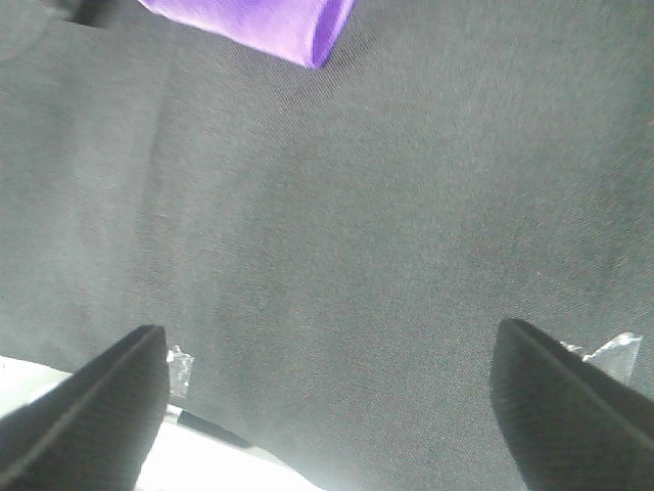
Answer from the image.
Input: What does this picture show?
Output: A purple cloth lies at the top of a dark grey fabric surface, with two blurry dark gripper fingers at the bottom corners and pieces of clear tape near them.
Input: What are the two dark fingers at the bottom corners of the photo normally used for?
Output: Gripping and picking up objects
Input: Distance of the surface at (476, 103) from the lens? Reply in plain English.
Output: Along the camera's viewing axis, the surface at (476, 103) is 33.3 centimetres out.
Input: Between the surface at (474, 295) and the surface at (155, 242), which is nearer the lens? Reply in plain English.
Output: Looking at the surface at (155, 242) and the surface at (474, 295), what sits nearer the lens is the surface at (474, 295).
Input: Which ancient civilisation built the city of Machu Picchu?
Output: The Inca civilisation built Machu Picchu.
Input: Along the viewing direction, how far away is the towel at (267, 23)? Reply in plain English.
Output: From the lens, the towel at (267, 23) is about 33.5 centimetres away.
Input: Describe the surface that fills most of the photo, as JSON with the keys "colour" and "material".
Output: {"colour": "dark grey", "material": "fabric"}
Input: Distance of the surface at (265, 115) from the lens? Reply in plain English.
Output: The camera's distance to the surface at (265, 115) comes out to 36.9 centimetres.
